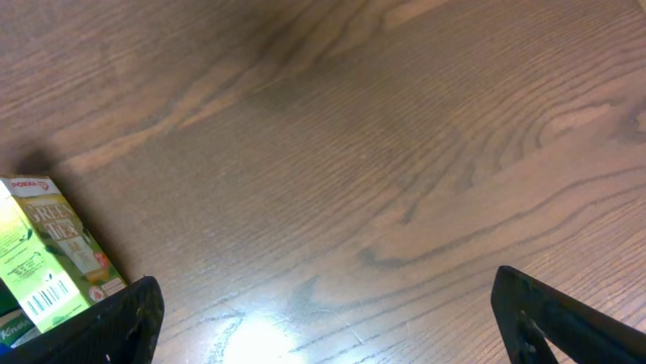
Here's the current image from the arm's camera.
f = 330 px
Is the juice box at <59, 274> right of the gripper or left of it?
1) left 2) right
1

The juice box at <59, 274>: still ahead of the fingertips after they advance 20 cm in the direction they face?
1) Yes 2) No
2

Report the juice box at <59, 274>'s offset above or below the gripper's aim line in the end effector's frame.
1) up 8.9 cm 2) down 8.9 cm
2

